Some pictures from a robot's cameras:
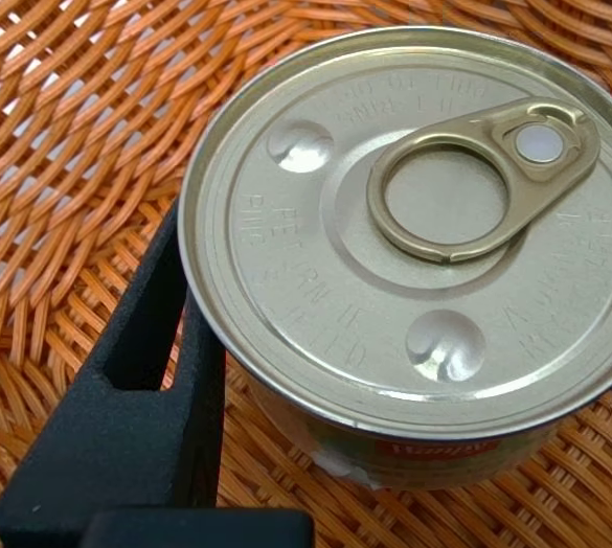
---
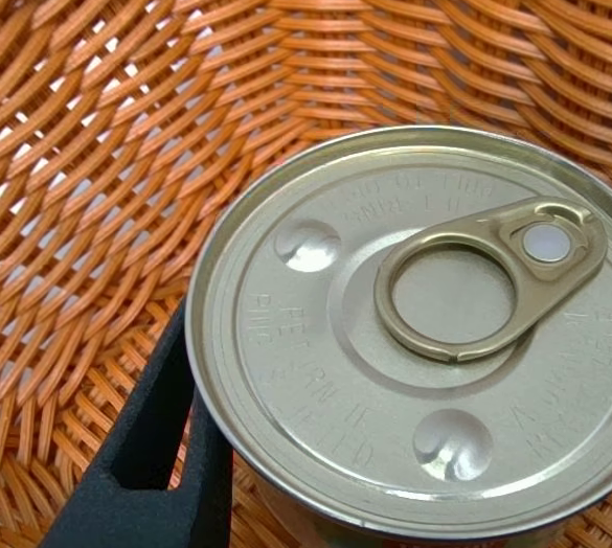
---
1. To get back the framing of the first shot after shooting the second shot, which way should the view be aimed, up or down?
Down.
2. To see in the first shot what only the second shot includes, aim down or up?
Up.
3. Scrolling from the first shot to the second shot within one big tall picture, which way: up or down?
Up.
